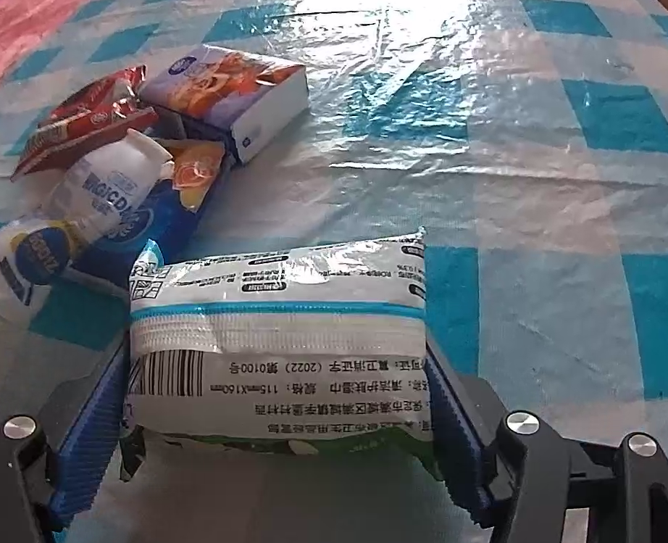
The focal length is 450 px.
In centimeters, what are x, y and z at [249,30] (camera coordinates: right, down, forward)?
(-5.5, -16.5, 27.1)

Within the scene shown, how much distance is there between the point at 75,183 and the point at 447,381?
14.5 cm

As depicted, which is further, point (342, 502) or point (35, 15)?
point (35, 15)

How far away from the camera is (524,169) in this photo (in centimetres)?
16.9

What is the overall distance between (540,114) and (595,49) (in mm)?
91

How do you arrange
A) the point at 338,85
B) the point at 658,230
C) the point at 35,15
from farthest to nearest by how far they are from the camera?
the point at 35,15 > the point at 338,85 > the point at 658,230

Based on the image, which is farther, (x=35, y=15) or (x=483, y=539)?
(x=35, y=15)

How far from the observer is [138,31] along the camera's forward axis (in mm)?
308

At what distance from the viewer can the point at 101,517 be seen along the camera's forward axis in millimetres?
110

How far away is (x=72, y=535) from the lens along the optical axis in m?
0.106

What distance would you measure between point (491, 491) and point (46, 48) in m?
0.484

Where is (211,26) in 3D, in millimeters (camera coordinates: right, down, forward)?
(-88, -181, 286)

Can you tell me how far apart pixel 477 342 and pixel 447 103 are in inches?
4.75

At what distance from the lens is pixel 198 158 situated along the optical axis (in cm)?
17.2

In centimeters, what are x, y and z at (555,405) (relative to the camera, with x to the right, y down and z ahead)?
(6.6, 4.1, 11.7)

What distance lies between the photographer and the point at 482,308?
13.9 centimetres

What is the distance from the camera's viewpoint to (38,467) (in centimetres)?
6.3

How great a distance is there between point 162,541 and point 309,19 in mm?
299

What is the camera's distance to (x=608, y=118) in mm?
180

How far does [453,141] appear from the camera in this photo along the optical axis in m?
0.182

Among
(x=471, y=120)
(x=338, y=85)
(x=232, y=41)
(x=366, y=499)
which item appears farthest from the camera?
(x=232, y=41)

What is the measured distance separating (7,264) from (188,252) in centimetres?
7.0

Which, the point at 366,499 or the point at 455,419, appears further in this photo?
the point at 366,499
